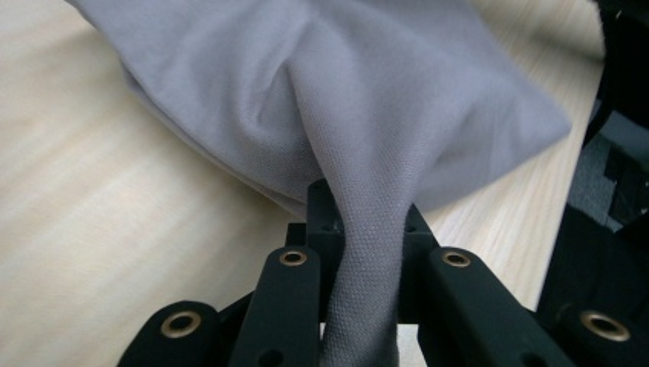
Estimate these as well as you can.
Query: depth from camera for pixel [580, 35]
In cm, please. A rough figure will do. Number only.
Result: 28
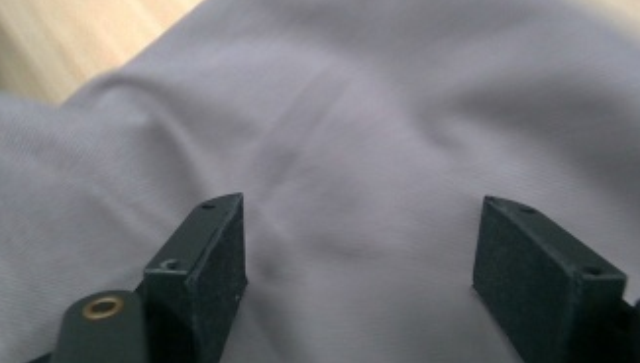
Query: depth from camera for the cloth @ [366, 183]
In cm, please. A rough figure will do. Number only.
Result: 12
